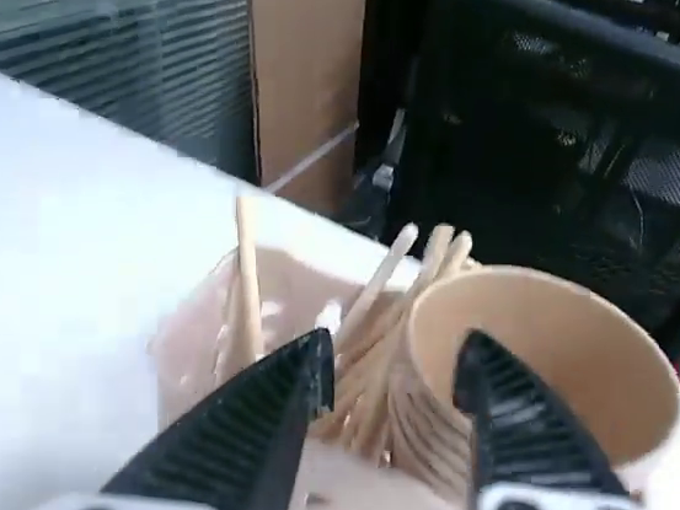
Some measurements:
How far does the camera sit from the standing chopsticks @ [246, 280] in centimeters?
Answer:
19
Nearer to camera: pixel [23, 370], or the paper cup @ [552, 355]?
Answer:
paper cup @ [552, 355]
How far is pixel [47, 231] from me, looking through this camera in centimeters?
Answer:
41
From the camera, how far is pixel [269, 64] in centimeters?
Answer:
107
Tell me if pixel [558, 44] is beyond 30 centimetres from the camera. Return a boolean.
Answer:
true
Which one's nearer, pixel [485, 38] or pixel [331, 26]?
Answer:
pixel [485, 38]
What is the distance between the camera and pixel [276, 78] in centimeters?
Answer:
110
